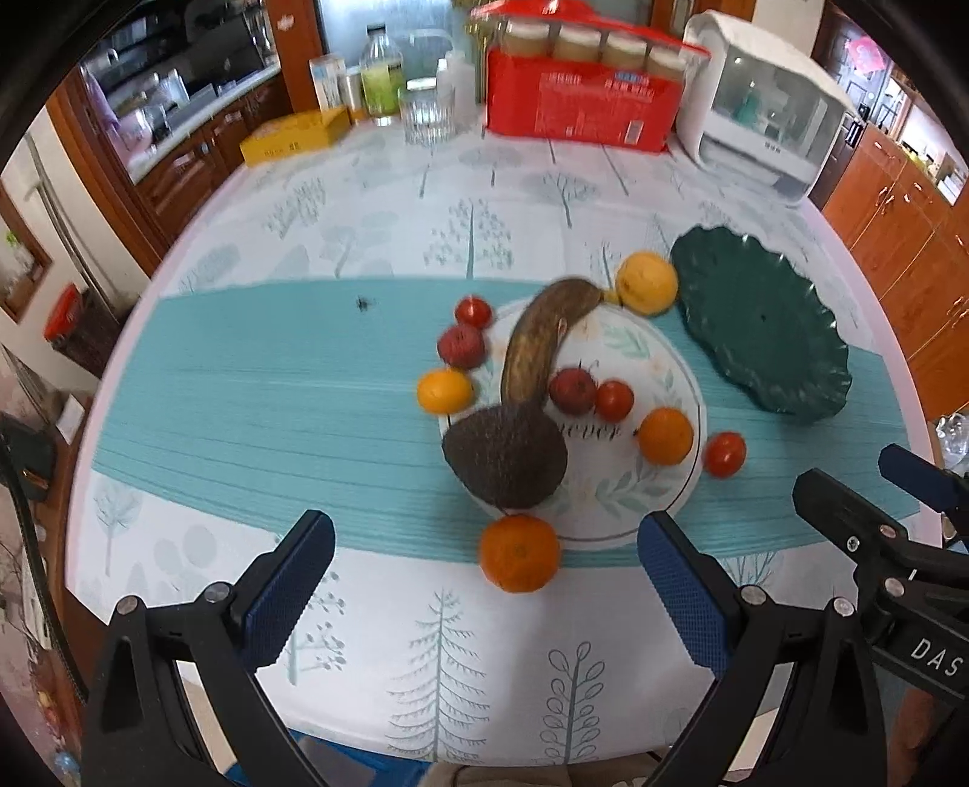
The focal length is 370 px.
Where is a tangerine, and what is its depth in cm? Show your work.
Location: (519, 553)
Edge pixels: (477, 556), (561, 550)
Size in the image = sqrt((561 - 477)^2 + (556 - 550)^2) = 84 px
Physical size: about 4.6 cm
Distance = focal length * physical size / size in the image = 370 * 4.6 / 84 = 20.3 cm
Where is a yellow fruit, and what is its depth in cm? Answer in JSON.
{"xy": [647, 283], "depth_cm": 26.0}
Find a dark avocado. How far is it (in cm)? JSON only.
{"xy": [506, 454], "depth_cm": 18.7}
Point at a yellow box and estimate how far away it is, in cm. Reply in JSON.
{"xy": [297, 137], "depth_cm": 42.8}
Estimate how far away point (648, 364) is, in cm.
27.7
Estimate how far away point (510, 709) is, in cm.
17.5
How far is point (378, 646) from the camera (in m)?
0.192
